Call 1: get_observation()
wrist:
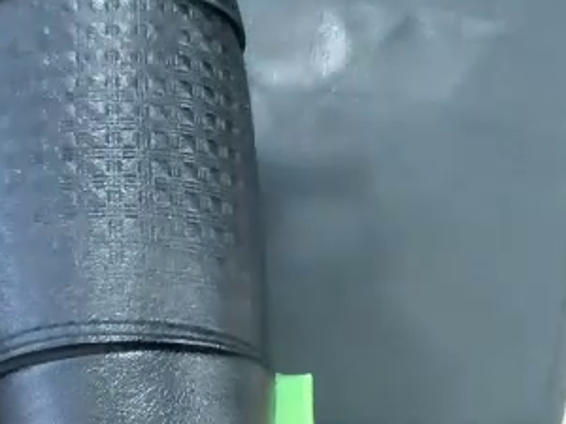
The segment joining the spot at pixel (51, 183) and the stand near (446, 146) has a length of 18.0 cm.
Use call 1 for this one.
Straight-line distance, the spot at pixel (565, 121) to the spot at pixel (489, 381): 11.0 cm.
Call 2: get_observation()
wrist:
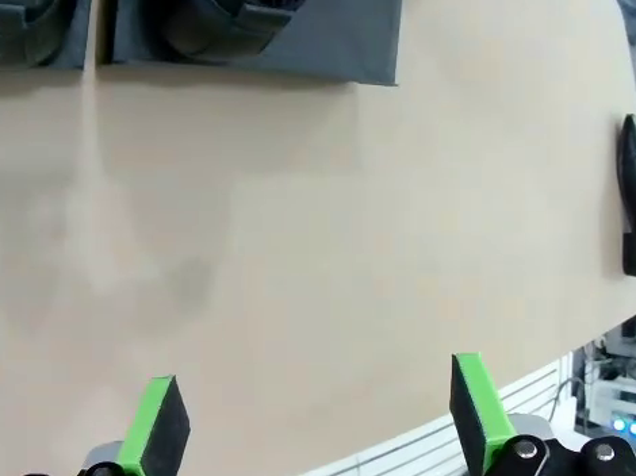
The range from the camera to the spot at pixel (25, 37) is 17.7 cm.
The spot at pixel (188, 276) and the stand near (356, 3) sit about 23.6 cm from each other.
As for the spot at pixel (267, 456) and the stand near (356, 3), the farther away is the spot at pixel (267, 456).
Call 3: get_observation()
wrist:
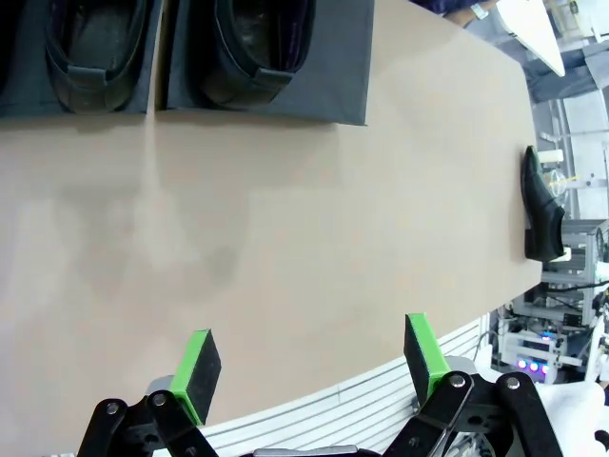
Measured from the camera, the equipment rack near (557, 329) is 216.4 cm away.
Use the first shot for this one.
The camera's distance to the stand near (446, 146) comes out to 25.6 cm.
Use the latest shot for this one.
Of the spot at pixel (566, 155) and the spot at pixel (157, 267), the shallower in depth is the spot at pixel (157, 267).
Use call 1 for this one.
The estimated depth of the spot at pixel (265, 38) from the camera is 24.9 cm.
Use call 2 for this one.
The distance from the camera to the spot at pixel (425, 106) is 46.7 cm.
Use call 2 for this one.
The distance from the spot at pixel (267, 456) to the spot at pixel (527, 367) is 36.2 cm.
